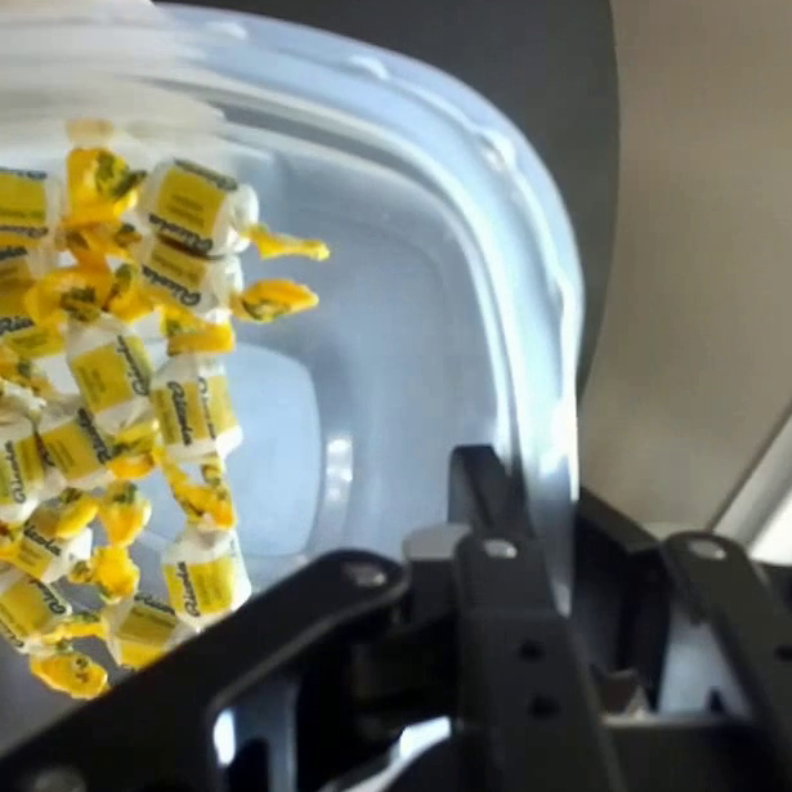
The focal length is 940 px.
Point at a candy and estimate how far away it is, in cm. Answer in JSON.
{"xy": [205, 573], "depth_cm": 20.5}
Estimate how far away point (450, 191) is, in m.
0.164
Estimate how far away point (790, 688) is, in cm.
9.3
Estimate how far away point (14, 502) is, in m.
0.194
